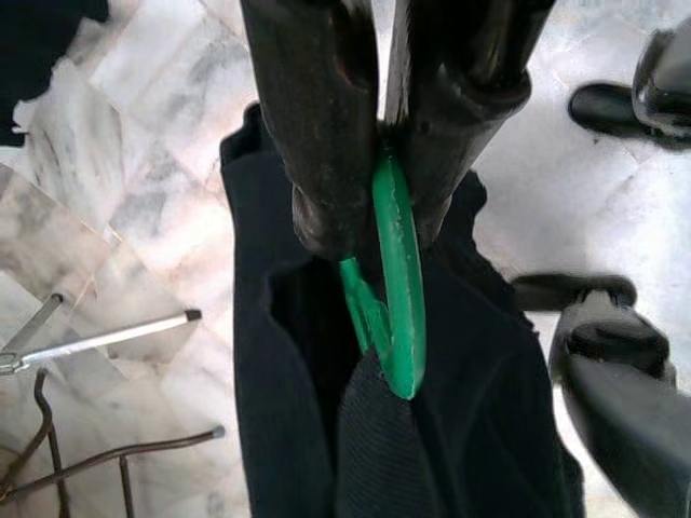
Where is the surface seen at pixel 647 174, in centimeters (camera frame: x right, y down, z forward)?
(43.3, -13.3, 60.9)

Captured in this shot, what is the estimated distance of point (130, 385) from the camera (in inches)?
43.21

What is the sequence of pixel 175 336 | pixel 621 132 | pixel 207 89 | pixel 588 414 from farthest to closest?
1. pixel 175 336
2. pixel 207 89
3. pixel 621 132
4. pixel 588 414

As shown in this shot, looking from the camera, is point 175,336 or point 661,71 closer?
point 661,71

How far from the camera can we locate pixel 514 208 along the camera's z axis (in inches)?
26.70

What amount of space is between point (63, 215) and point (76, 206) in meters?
0.053

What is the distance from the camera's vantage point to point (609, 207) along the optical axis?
0.634m

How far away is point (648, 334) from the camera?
0.362 m

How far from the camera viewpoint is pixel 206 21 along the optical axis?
2.584 ft

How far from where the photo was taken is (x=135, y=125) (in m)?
0.894

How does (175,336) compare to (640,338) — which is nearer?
(640,338)

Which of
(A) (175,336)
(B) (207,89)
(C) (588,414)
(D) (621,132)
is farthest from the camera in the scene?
(A) (175,336)

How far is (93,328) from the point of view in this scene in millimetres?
1091

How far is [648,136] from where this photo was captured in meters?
0.581

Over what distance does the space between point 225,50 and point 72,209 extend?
546 mm

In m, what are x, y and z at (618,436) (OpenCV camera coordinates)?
(0.183, 0.114, 0.285)

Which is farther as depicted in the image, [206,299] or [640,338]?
[206,299]

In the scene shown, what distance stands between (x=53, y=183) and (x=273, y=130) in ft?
3.876

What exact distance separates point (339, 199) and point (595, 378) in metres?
0.352

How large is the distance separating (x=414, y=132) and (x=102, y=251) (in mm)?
1119

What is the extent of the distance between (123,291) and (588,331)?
38.76 inches

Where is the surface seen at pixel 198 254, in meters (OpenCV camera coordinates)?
(-0.315, -0.027, 0.924)

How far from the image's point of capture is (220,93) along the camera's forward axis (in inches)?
32.07
